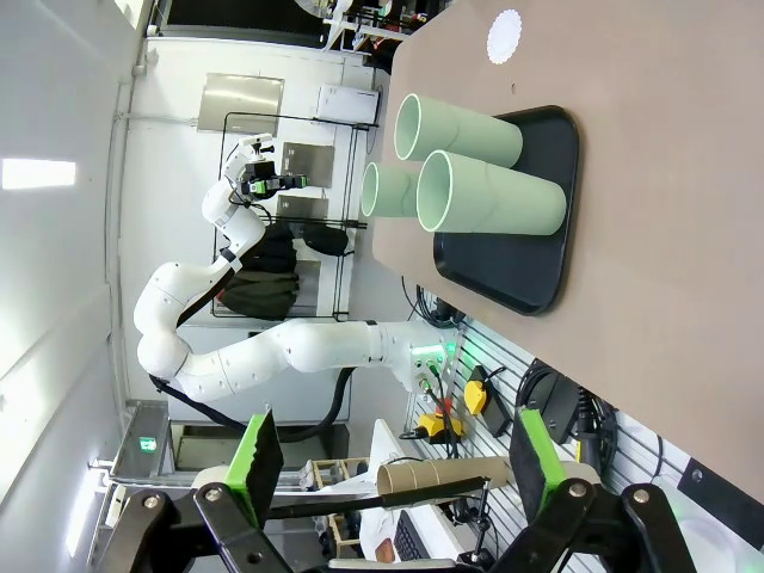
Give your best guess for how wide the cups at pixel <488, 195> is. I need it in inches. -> 3.0 in
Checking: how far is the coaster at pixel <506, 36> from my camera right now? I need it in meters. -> 0.561 m
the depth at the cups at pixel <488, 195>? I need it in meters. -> 0.425 m
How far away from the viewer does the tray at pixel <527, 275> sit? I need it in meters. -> 0.543 m
